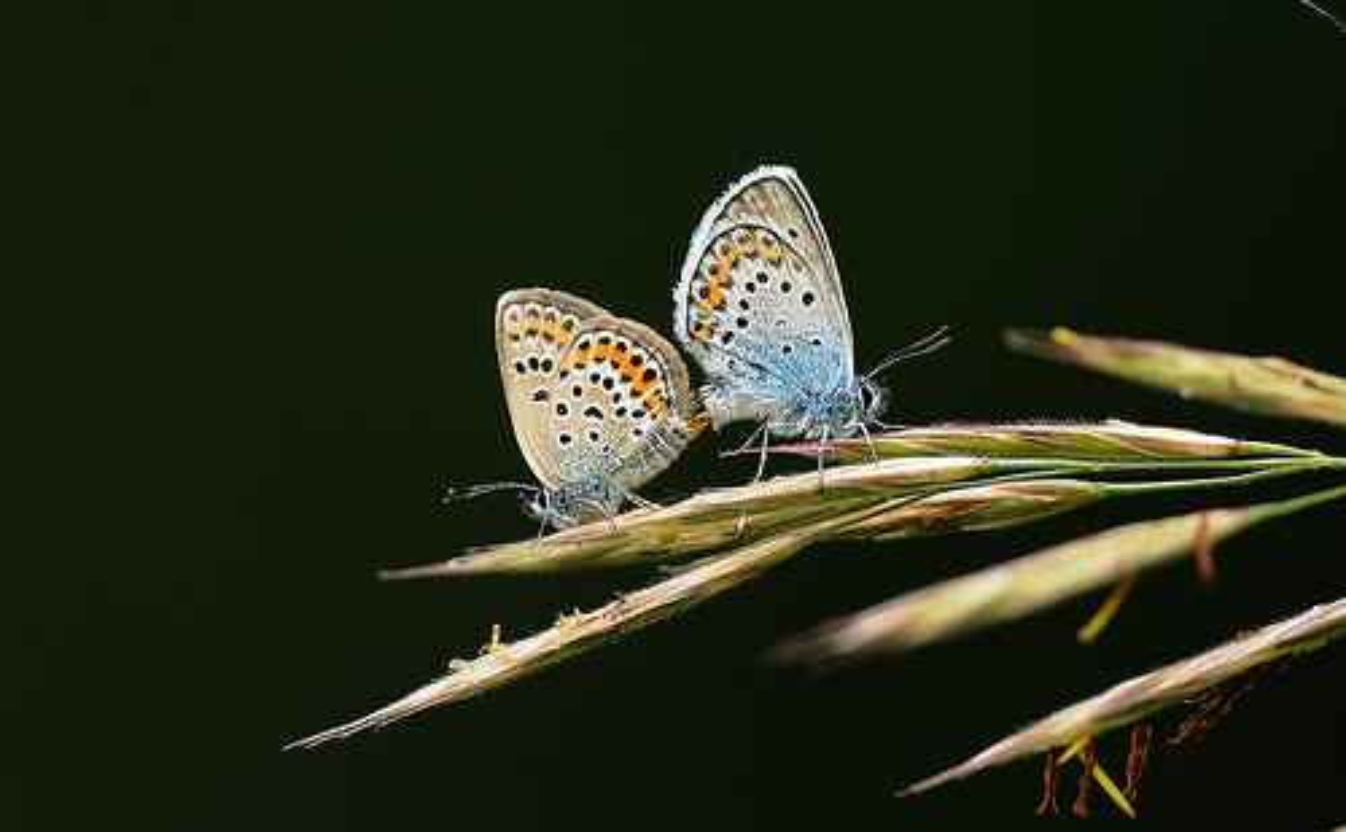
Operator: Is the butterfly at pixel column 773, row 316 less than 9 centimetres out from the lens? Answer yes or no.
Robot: No.
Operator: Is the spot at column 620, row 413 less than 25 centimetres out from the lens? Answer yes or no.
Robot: Yes.
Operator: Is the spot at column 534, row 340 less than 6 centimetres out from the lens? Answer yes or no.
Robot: No.
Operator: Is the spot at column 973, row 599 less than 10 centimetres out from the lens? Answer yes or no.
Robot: Yes.
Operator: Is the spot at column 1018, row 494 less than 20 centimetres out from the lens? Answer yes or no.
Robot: Yes.
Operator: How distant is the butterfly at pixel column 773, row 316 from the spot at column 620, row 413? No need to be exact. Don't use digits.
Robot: One centimetre.
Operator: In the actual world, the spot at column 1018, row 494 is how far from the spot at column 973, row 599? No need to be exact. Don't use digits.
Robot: Two centimetres.
